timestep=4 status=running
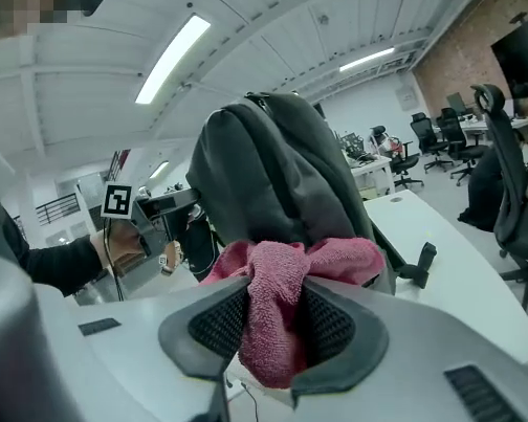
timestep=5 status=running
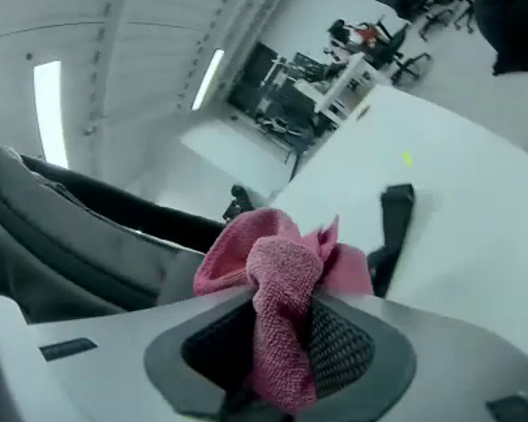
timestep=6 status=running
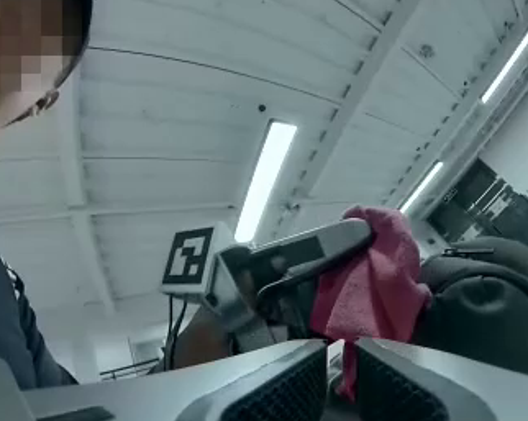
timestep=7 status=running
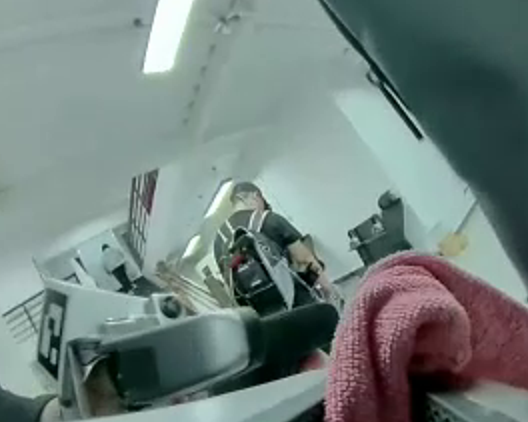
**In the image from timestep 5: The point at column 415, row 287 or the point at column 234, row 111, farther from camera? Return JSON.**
{"value": "point at column 234, row 111"}

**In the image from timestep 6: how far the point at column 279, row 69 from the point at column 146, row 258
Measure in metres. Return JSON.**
{"value_m": 2.27}

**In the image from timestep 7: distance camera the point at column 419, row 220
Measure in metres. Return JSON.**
{"value_m": 3.12}

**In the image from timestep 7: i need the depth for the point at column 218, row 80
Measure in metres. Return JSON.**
{"value_m": 2.78}

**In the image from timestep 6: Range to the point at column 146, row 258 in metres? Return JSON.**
{"value_m": 2.71}

